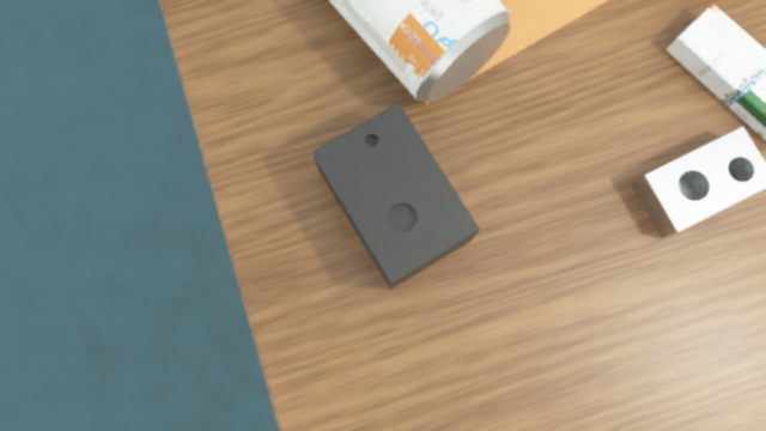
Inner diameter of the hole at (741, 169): 1.5 cm
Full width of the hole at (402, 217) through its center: 1.5 cm
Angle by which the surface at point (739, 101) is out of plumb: 1 degree
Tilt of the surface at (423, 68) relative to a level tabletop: 55 degrees
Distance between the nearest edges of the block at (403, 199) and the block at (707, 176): 9.7 cm
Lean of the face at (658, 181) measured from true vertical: 89 degrees
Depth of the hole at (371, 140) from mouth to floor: 0.5 cm
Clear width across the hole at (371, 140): 0.7 cm
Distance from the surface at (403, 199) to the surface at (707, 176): 16.5 cm
